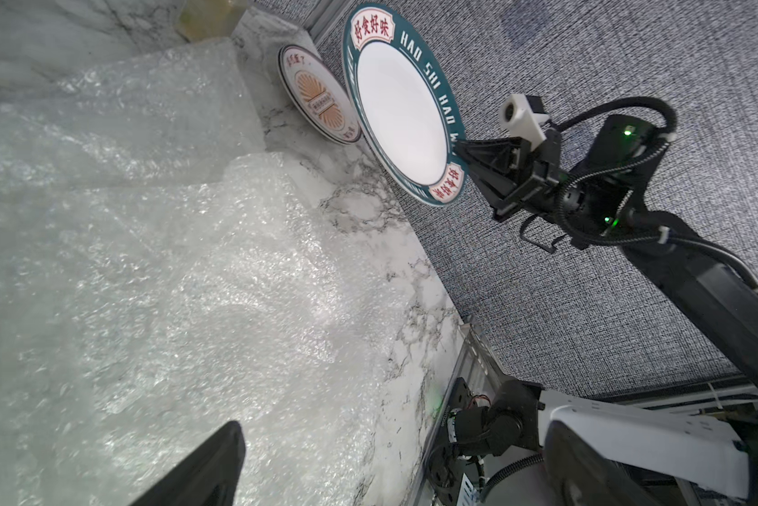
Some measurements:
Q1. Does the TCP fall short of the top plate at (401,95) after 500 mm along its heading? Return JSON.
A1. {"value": false}

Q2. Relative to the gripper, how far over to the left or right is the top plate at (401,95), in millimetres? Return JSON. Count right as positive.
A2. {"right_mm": 16}

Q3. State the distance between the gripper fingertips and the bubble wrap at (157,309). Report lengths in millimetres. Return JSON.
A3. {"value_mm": 238}

